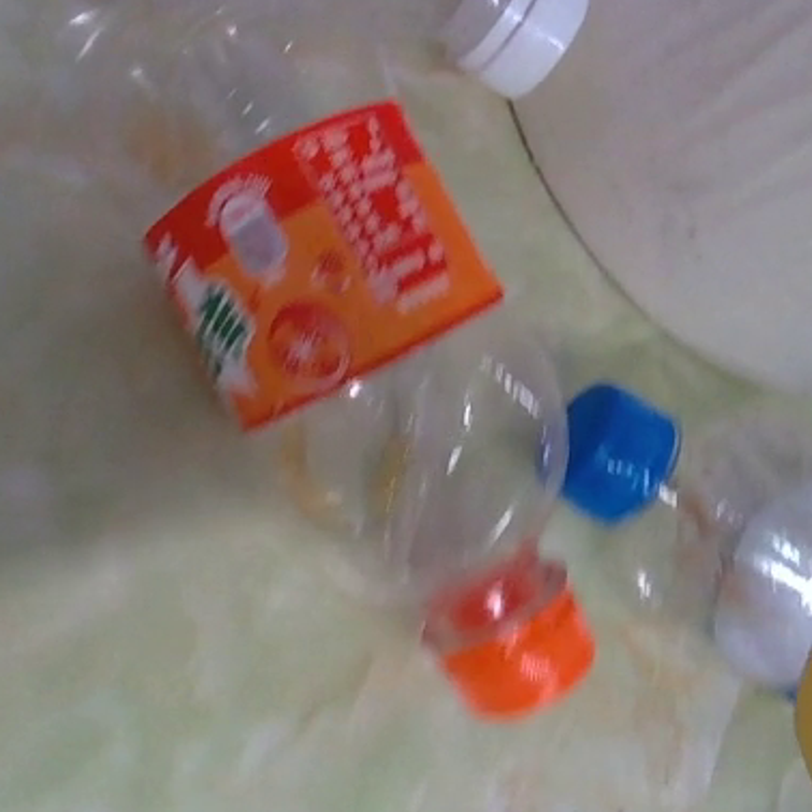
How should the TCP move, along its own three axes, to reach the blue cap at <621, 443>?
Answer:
Right by 2.1 in, then down by 1.4 in, then forward by 3.5 in.
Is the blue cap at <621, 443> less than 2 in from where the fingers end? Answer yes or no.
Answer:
No.
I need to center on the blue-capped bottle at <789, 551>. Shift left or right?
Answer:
Right.
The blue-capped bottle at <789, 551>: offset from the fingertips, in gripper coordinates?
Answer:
Right by 3.7 in, then down by 2.4 in, then forward by 3.2 in.
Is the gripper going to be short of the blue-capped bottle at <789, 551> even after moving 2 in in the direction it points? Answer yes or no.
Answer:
Yes.
